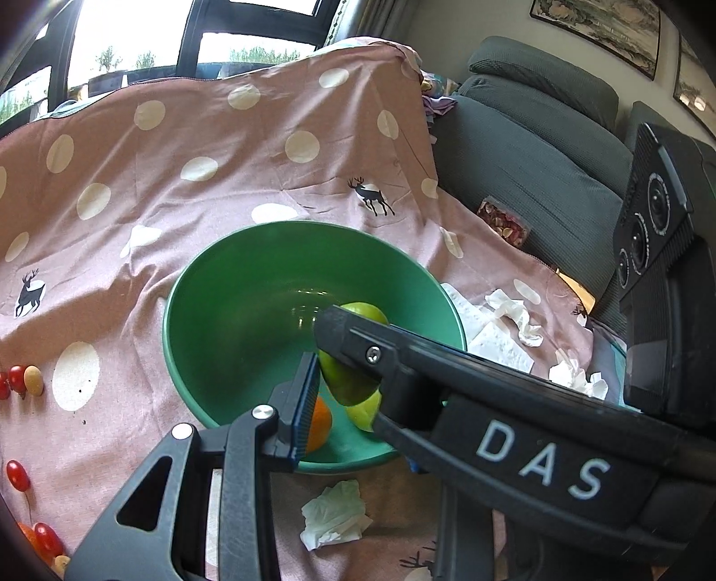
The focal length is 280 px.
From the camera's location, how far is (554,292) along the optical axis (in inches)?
18.48

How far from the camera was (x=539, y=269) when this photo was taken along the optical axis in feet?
1.590

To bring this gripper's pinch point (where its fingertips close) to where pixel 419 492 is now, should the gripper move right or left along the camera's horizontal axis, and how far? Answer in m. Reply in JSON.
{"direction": "right", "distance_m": 0.044}

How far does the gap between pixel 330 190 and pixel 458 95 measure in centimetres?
61.2

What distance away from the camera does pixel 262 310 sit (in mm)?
232

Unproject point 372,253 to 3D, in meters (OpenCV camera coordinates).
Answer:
(0.012, -0.035, 0.246)

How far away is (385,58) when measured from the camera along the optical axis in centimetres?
44.9

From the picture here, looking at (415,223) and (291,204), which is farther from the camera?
(415,223)

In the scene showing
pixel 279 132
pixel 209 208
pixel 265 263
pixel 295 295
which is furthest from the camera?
pixel 279 132

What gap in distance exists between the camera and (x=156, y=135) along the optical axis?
1.068 feet

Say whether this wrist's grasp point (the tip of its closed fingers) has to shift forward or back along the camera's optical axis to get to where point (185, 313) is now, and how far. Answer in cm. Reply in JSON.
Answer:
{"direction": "forward", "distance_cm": 2.4}

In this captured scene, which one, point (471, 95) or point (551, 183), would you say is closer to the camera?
point (551, 183)

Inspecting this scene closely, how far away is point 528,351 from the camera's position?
0.318 m

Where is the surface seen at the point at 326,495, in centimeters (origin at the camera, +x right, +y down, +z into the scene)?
(-2.0, 13.0, 13.9)

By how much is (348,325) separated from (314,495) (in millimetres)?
131

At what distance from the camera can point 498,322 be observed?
34.3cm

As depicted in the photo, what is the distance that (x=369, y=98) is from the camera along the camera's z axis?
0.458 meters

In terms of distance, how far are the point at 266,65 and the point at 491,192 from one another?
3.850 ft

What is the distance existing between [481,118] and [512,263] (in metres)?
0.439

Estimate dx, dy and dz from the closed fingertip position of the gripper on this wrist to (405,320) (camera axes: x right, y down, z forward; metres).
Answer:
(0.042, -0.010, 0.114)

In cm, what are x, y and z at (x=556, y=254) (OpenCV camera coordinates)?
(43.1, -8.2, 48.3)

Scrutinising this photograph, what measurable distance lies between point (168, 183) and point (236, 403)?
1.216ft

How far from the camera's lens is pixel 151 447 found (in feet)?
0.406

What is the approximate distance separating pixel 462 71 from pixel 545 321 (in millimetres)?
1026

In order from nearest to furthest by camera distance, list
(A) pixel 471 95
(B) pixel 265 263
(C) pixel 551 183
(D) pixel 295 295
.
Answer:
(B) pixel 265 263, (D) pixel 295 295, (C) pixel 551 183, (A) pixel 471 95

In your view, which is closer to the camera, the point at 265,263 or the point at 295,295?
the point at 265,263

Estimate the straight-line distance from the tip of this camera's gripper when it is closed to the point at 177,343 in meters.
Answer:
0.106
